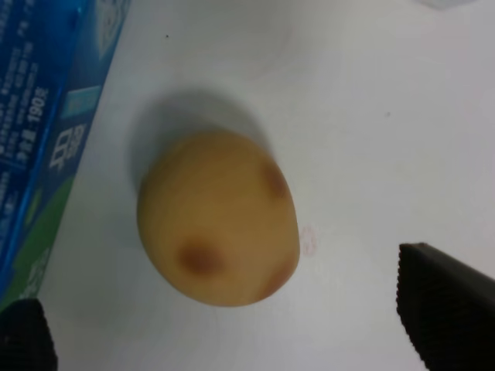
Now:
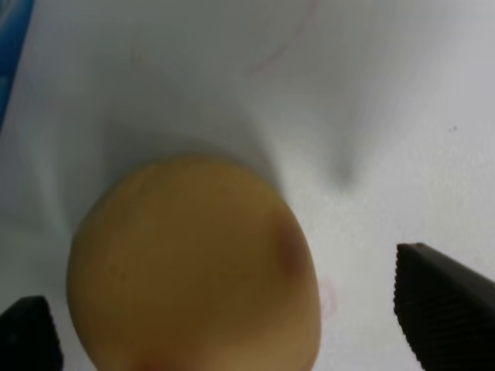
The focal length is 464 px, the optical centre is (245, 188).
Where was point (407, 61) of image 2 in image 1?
[360, 78]
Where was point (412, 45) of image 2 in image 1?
[363, 67]
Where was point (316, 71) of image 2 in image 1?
[302, 85]
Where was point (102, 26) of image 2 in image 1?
[166, 60]
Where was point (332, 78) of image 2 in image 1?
[313, 90]
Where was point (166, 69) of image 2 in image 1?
[206, 87]
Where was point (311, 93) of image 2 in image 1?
[299, 100]
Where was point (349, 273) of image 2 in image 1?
[331, 226]
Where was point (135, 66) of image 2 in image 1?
[186, 85]
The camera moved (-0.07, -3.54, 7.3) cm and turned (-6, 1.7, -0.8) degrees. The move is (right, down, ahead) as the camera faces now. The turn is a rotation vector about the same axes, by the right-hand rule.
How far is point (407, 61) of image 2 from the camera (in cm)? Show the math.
In image 1: (360, 78)
Lens distortion: small
Without the rotation = (360, 78) rotated by (6, -1.7, 0.8) degrees = (351, 28)
Disparity in x = 351 - 407 = -56 px
Pixels from centre = 351 - 245 = 106 px
Depth = (focal length * move right - pixels from centre * move ahead) / disparity = (464 * (-0.07) - 106 * 7.3) / (-56) = (-32.48 - 773.8) / (-56) = -806.28 / (-56) = 14.4 cm
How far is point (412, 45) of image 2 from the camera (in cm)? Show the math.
In image 1: (363, 67)
Lens distortion: small
Without the rotation = (363, 67) rotated by (6, -1.7, 0.8) degrees = (354, 16)
Disparity in x = 354 - 412 = -58 px
Pixels from centre = 354 - 245 = 109 px
Depth = (focal length * move right - pixels from centre * move ahead) / disparity = (464 * (-0.07) - 109 * 7.3) / (-58) = (-32.48 - 795.7) / (-58) = -828.18 / (-58) = 14.3 cm
